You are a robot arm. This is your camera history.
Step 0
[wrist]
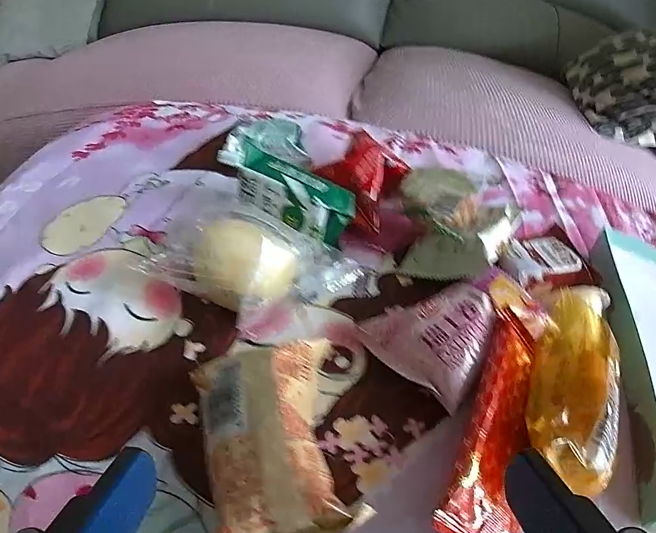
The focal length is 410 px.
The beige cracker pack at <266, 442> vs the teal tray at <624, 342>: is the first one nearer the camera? yes
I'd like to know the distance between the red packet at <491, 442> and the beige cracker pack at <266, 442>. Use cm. approximately 9.2 cm
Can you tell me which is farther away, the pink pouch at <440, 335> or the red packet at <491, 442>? the pink pouch
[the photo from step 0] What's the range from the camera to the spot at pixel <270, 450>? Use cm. approximately 12.8 cm
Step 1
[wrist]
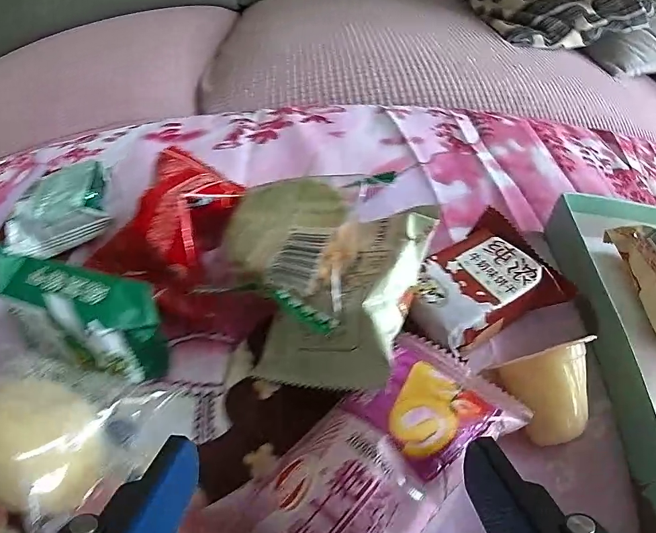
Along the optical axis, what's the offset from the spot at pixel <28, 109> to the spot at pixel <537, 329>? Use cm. approximately -20.3 cm
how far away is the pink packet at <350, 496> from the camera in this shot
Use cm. approximately 10.1 cm
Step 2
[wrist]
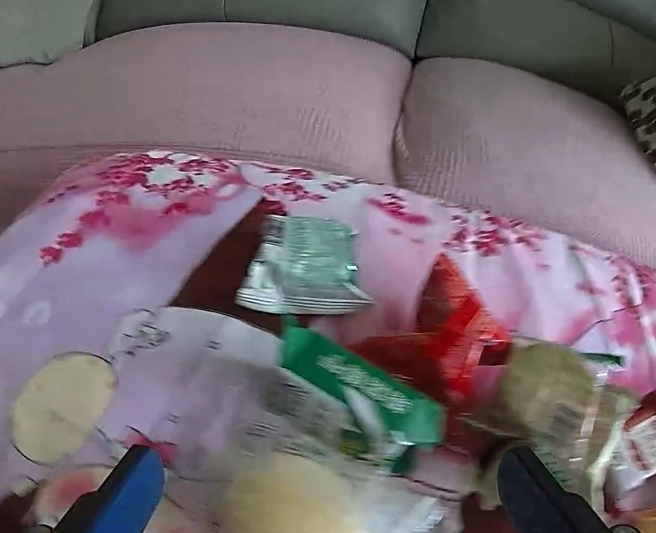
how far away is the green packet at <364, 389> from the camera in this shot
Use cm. approximately 15.9 cm
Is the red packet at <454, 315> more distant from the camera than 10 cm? yes
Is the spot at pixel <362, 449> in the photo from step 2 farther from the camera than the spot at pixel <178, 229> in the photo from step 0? no
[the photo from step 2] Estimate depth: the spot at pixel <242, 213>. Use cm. approximately 28.6 cm
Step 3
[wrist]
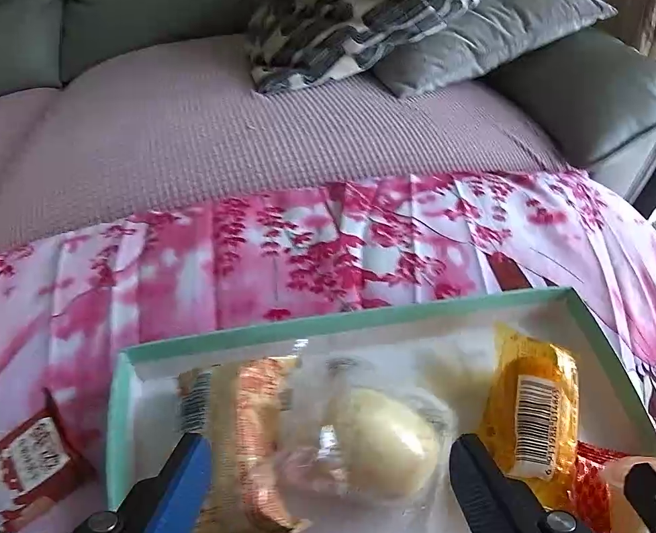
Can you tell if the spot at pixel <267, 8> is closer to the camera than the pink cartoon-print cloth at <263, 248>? no
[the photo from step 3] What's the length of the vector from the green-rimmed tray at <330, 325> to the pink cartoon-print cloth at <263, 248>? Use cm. approximately 9.7 cm
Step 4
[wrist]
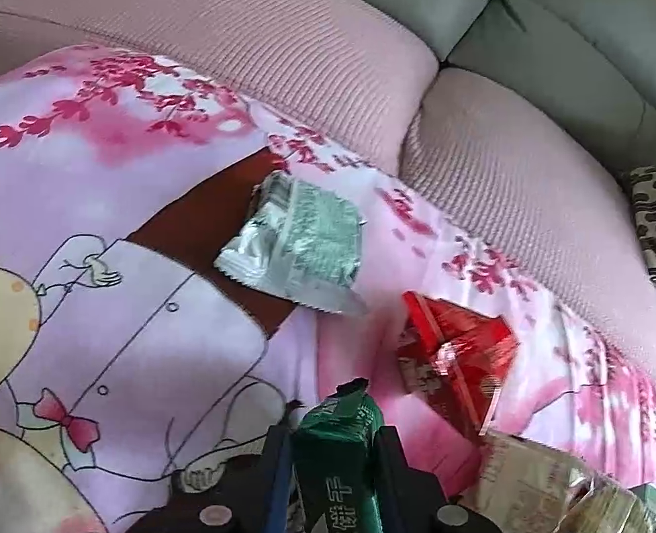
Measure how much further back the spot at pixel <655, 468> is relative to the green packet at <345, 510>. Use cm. approximately 15.0 cm
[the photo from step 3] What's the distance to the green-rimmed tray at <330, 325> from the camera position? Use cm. approximately 22.1 cm
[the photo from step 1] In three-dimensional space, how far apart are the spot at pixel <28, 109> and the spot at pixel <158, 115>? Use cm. approximately 20.2 cm
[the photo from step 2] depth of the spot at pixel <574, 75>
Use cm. approximately 68.9 cm
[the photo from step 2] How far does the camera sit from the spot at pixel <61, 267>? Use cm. approximately 23.5 cm
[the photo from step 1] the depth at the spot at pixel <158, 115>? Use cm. approximately 36.7 cm
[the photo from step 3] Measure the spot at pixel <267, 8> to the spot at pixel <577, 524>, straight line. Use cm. approximately 64.2 cm
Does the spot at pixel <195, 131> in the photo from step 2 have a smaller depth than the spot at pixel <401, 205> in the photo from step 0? no
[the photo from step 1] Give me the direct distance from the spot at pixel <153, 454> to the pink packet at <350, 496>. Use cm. approximately 8.3 cm
